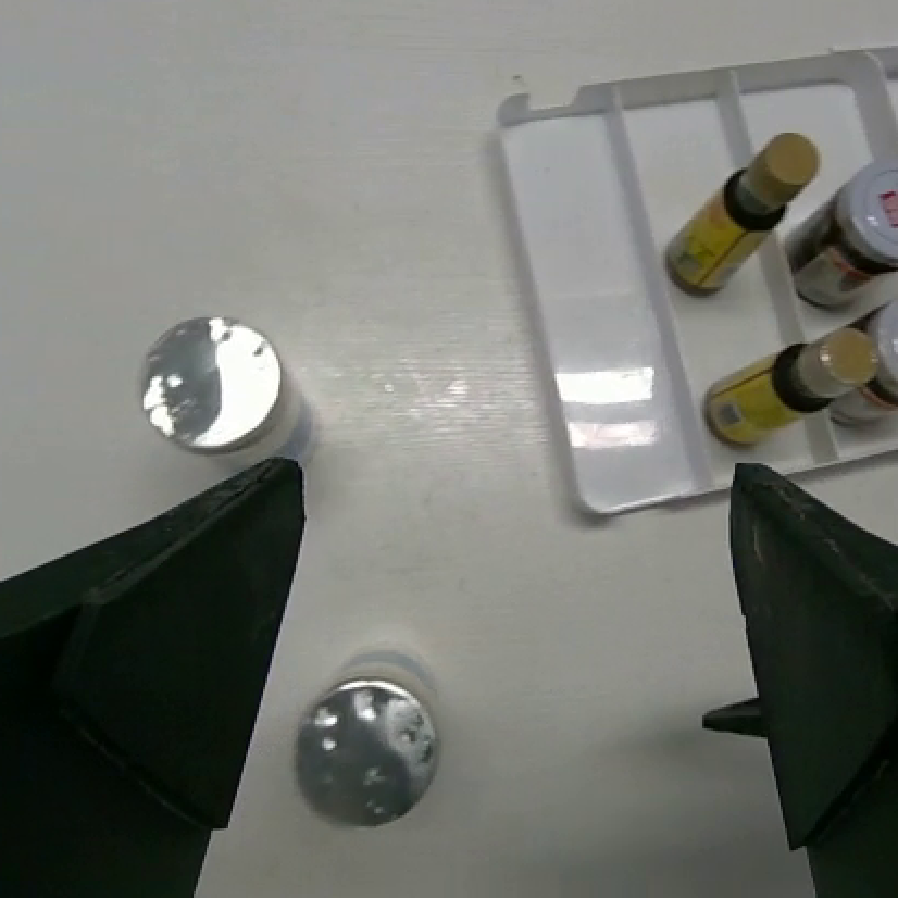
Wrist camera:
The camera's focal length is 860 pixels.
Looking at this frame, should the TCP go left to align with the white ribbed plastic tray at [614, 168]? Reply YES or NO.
NO
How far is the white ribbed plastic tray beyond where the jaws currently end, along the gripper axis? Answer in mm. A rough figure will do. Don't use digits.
Three hundred eighty-five millimetres
